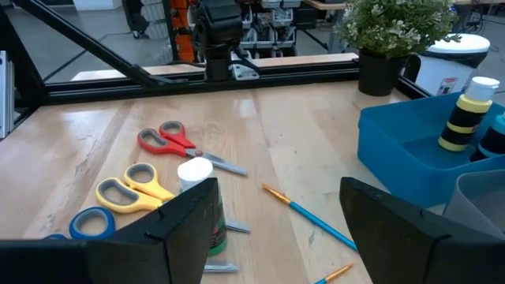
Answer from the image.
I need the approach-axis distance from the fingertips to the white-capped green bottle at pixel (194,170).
7.9 centimetres.
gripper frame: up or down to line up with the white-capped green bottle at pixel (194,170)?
Down.
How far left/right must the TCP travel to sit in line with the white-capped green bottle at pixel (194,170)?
5.6 centimetres left.
